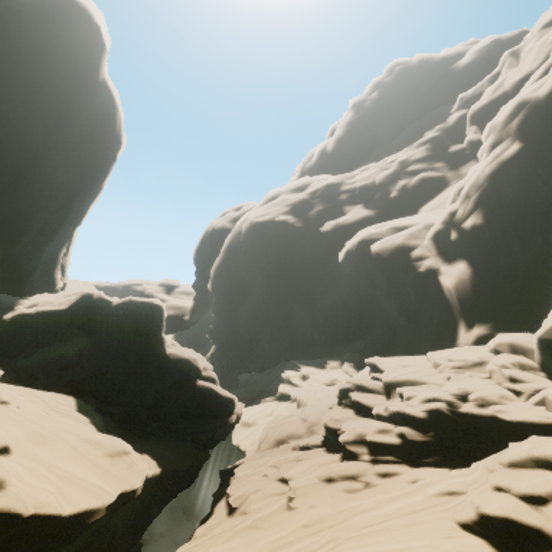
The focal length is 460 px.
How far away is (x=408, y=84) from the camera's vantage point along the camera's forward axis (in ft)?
274

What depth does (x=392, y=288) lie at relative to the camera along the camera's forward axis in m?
40.4

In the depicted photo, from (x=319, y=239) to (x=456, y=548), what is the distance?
49.5 metres

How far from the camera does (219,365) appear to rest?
238ft

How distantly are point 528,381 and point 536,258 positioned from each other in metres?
20.6

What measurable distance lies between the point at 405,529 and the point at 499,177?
3051 cm

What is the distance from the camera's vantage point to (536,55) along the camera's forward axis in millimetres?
50170

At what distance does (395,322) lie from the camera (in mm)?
40477

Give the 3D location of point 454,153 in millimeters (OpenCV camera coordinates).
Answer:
(19989, -13826, 56299)

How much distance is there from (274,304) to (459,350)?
4248 centimetres

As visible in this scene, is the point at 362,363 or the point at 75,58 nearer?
the point at 75,58

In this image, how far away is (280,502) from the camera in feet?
40.4

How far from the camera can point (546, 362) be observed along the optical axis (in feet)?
47.8

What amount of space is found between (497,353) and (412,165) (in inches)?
1847

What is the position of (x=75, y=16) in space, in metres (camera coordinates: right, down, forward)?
(-12.71, -16.30, 28.52)

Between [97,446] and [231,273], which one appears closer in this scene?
[97,446]

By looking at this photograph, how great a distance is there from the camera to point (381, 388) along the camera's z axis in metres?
17.3

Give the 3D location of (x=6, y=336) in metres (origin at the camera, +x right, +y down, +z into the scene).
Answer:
(-11.77, 2.65, 18.75)

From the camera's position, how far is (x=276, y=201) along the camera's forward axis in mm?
69625

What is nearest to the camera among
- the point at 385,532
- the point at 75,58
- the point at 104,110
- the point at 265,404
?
the point at 385,532

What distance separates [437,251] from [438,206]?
41.4ft

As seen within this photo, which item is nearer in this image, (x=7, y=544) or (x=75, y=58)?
(x=7, y=544)

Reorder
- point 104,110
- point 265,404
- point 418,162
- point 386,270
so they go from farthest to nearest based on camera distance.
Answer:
point 418,162, point 386,270, point 265,404, point 104,110
